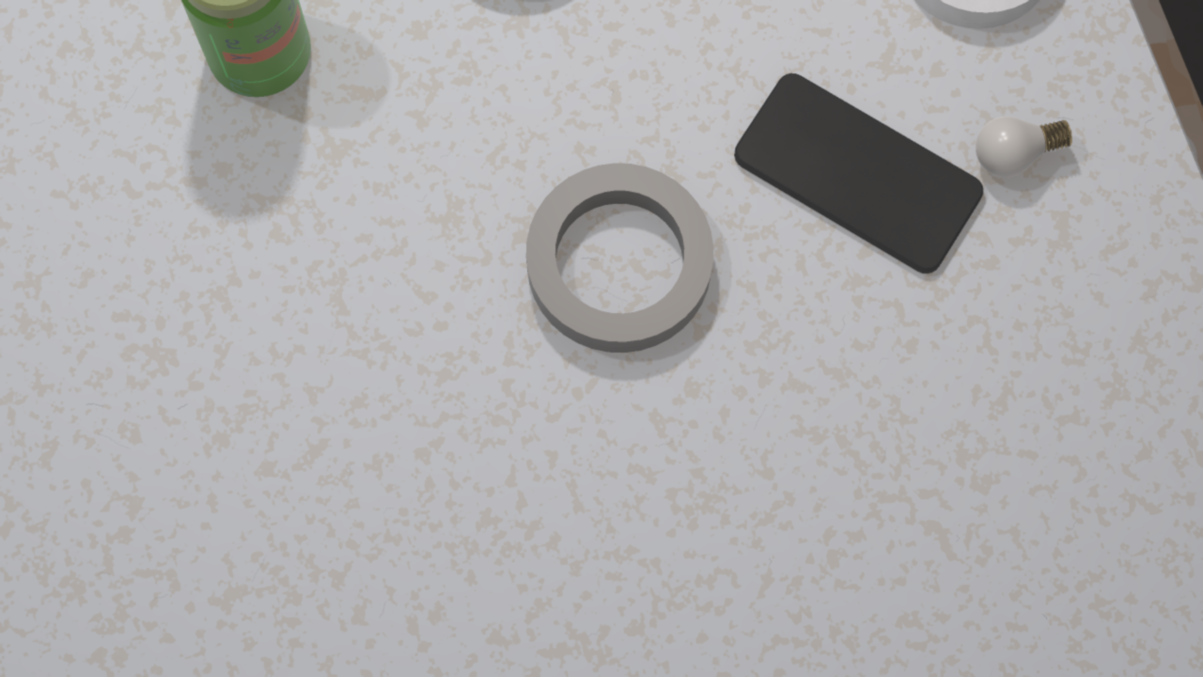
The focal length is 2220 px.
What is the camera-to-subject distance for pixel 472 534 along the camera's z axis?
1.280m

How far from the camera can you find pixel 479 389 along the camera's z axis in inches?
51.31

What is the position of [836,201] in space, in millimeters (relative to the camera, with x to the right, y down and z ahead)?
(141, -82, 1328)

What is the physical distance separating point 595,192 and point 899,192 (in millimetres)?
183

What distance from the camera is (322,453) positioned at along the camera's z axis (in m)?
1.292

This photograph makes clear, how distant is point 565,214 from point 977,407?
268 millimetres

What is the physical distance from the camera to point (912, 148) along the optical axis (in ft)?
4.387

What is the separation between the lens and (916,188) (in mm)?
1330

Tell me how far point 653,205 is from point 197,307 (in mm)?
277

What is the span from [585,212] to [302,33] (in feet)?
0.654

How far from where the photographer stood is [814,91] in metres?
1.347

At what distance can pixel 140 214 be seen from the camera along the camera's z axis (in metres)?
1.332

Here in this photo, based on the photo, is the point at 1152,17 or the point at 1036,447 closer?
the point at 1036,447

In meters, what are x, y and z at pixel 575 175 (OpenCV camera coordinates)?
(-0.015, -0.097, 1.315)

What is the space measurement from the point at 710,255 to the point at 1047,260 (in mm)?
204

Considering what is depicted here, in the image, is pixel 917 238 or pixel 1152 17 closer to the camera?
pixel 917 238

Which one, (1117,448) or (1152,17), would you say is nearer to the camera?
(1117,448)

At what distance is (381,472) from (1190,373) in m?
0.479

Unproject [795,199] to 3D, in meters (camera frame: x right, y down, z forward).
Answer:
(0.117, -0.084, 1.337)

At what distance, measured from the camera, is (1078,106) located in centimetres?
135.4

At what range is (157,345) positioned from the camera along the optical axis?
1.310m
